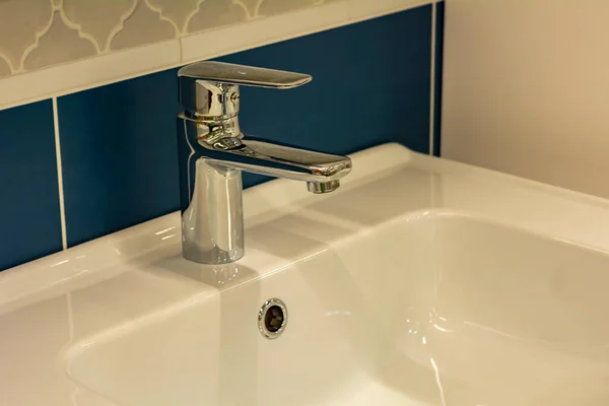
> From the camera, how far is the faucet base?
About 1.069m.
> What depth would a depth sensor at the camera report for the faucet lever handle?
Around 1.002m.
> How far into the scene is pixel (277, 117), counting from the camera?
I'd estimate 1.197m.
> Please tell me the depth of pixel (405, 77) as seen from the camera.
Estimated at 1.320m.
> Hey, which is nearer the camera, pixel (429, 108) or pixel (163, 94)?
Pixel (163, 94) sits closer.
